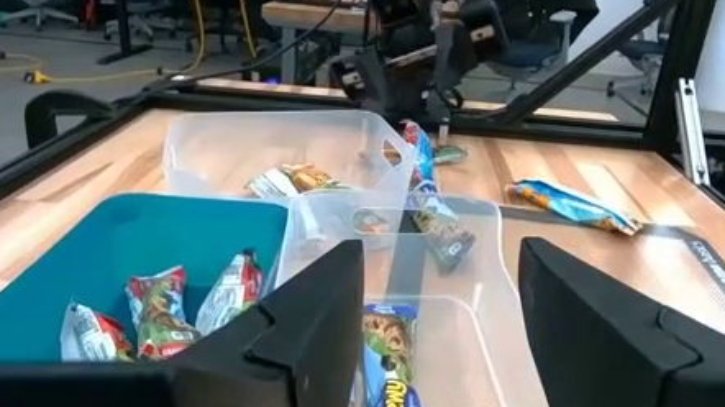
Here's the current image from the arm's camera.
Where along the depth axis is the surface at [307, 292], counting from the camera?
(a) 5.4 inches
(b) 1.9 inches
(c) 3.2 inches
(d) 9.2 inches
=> (c) 3.2 inches
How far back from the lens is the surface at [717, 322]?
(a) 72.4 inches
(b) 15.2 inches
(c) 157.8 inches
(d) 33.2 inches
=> (b) 15.2 inches
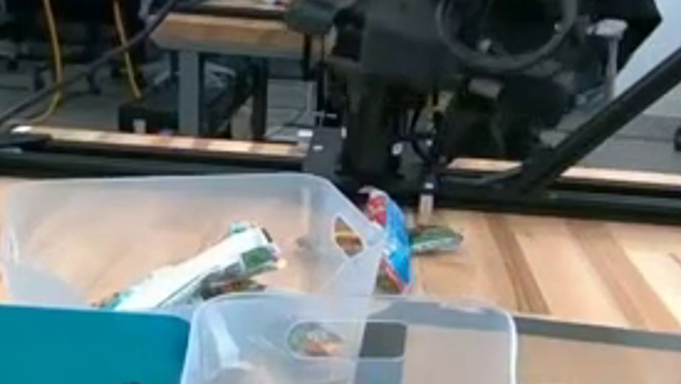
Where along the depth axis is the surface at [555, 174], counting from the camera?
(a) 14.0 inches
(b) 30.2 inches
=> (b) 30.2 inches
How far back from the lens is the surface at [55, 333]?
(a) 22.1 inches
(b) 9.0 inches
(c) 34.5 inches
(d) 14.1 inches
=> (d) 14.1 inches
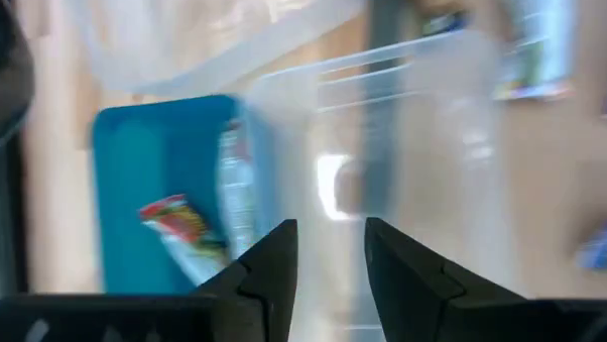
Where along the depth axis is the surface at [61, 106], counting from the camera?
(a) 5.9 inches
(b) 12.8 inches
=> (b) 12.8 inches
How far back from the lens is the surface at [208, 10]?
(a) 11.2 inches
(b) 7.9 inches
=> (a) 11.2 inches
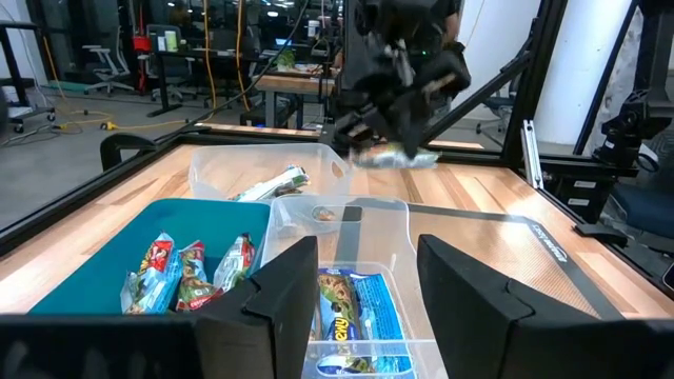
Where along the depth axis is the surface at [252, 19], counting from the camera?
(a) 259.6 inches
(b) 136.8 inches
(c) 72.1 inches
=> (b) 136.8 inches
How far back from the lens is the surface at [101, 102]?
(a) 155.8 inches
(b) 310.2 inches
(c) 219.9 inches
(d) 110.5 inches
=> (a) 155.8 inches
